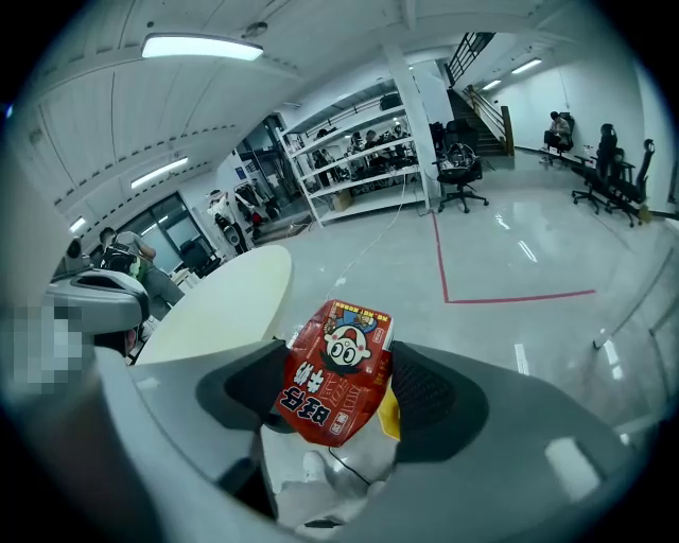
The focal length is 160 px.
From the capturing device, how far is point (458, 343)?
72.0cm

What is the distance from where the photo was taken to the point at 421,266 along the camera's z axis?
1285mm

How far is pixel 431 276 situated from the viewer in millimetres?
1167

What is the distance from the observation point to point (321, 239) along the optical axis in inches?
101.21

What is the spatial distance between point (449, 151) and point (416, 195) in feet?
2.544

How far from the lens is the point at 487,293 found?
0.847m

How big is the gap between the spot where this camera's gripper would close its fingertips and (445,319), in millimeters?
1025

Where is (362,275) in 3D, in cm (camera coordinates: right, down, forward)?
(20.3, 5.9, 148.9)

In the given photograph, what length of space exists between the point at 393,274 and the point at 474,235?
0.925 metres

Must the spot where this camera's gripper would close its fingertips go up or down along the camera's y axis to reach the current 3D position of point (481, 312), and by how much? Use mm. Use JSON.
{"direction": "down", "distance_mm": 211}

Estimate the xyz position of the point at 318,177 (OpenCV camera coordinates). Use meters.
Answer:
(-0.423, -1.792, 2.914)

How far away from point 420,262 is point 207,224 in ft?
15.772

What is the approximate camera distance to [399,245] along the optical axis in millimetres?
1640

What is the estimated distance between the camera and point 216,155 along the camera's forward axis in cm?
323.2

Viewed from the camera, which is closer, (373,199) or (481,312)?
(481,312)

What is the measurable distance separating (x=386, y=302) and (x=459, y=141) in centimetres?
224.4

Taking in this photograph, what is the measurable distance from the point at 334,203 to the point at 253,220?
11.461ft

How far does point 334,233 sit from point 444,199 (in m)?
1.723

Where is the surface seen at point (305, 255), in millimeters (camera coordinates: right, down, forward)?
(-521, -204, 2341)

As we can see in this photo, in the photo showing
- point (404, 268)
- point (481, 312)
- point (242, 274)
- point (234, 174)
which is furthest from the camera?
point (234, 174)

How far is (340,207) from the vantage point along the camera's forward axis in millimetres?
2743

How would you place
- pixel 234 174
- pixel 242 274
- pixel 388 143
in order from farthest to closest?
pixel 234 174 > pixel 388 143 > pixel 242 274

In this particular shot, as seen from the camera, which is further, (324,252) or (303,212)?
(303,212)

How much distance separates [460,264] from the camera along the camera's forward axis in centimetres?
112.2

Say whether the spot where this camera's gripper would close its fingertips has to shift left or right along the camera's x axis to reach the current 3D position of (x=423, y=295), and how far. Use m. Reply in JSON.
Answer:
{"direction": "right", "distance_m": 0.596}

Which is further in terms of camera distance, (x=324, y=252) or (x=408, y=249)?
(x=324, y=252)

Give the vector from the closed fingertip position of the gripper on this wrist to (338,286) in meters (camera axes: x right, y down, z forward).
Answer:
(-0.006, 0.114, 1.379)
